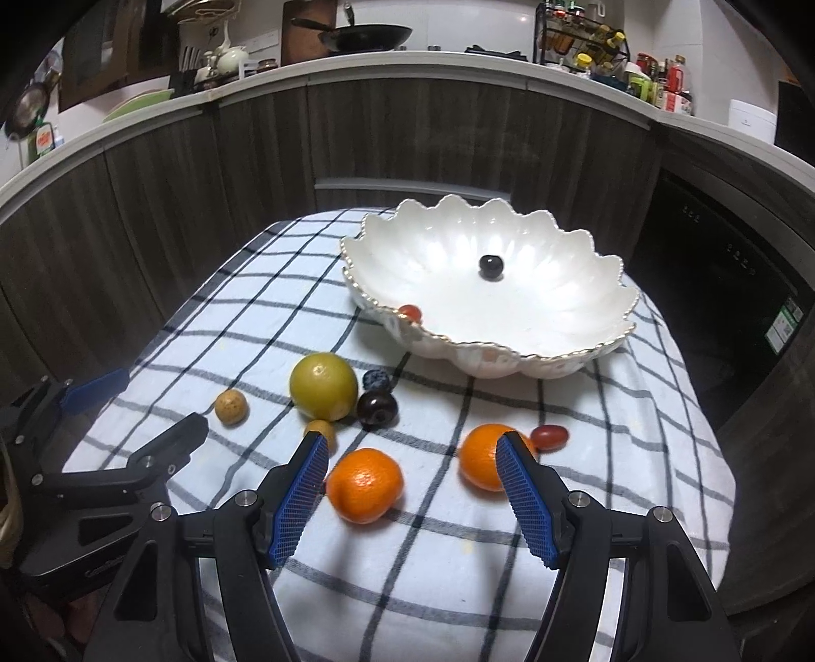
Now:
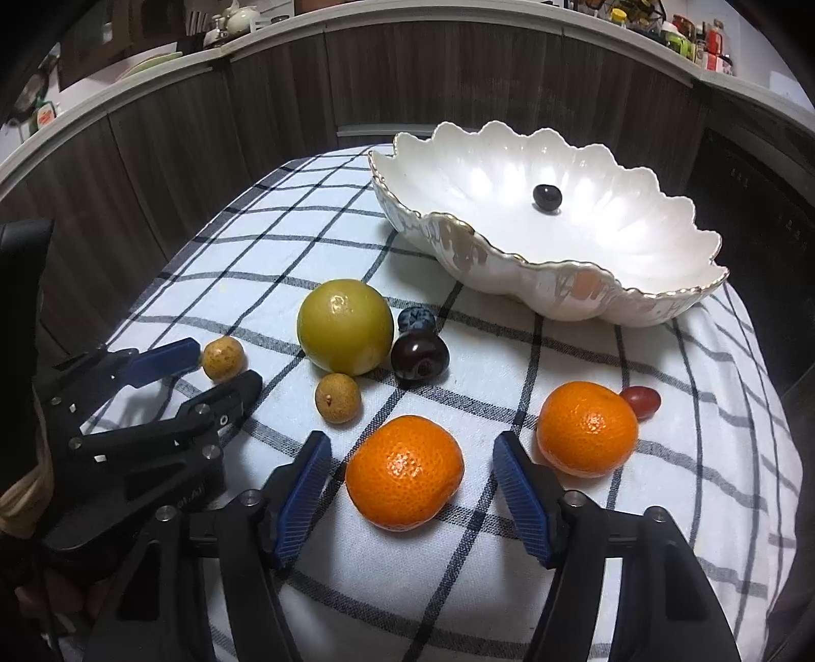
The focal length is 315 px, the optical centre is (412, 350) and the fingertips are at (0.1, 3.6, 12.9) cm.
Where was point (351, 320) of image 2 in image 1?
[328, 383]
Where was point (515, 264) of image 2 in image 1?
[441, 343]
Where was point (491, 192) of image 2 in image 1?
[446, 262]
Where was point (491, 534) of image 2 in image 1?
[428, 531]
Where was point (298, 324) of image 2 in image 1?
[290, 384]
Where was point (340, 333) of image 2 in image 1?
[320, 392]
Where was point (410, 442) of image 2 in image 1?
[368, 464]
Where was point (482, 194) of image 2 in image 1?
[437, 265]
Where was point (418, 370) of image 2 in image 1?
[376, 418]
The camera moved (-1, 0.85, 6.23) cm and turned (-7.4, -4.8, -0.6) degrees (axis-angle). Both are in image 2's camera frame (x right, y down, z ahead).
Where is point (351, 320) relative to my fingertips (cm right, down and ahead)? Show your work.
In image 1: (328, 383)
Lens distortion: too large to triangulate
Depth ≈ 13.4 cm
Right of the camera = (x - centre x) × depth / focal length = (351 - 412) × 13.4 / 315 = -2.6 cm
Down from the camera = (y - centre y) × depth / focal length = (320 - 350) × 13.4 / 315 = -1.3 cm
Offset = (right, down, depth) - fingertips = (-2.6, -1.3, 13.4) - (0.1, 3.6, 12.9) = (-2.7, -4.9, 0.5) cm
Is that point where the fingertips would close? no
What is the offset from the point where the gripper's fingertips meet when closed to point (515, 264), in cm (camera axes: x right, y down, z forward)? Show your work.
In image 1: (441, 343)
Lens distortion: too large to triangulate
Depth ≈ 12.7 cm
Right of the camera ≈ 4.4 cm
Down from the camera ≈ -3.7 cm
Offset = (right, down, depth) - fingertips = (4.4, -3.7, 12.7) - (0.1, 3.6, 12.9) = (4.3, -7.3, -0.2) cm
Is that point where the fingertips would close? no
